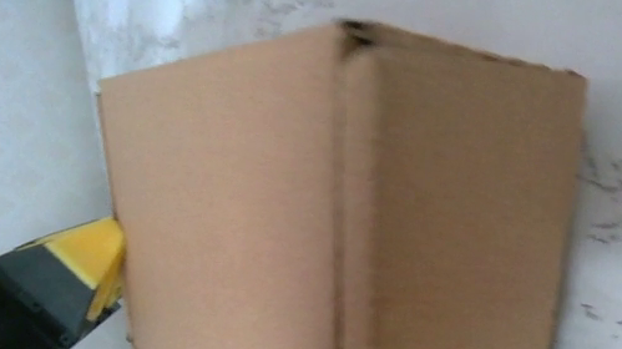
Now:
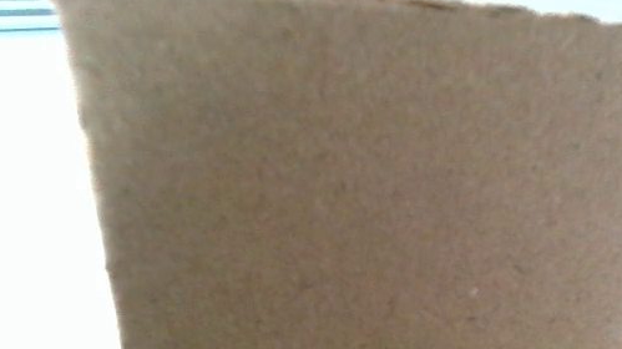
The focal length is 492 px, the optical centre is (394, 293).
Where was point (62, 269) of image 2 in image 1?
out of view
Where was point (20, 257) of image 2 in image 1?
out of view
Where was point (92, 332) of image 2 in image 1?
out of view
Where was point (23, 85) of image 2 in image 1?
out of view
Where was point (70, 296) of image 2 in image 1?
out of view
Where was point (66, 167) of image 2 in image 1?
out of view
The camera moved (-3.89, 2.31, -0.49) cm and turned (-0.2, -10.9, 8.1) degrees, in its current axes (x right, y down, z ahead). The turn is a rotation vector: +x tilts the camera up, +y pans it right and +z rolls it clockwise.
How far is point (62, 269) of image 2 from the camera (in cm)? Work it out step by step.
Same point in image 1: out of view, so can't triangulate
Estimated depth: about 64.6 cm
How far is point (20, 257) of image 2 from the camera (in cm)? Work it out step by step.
Same point in image 1: out of view, so can't triangulate
Estimated depth: about 62.6 cm
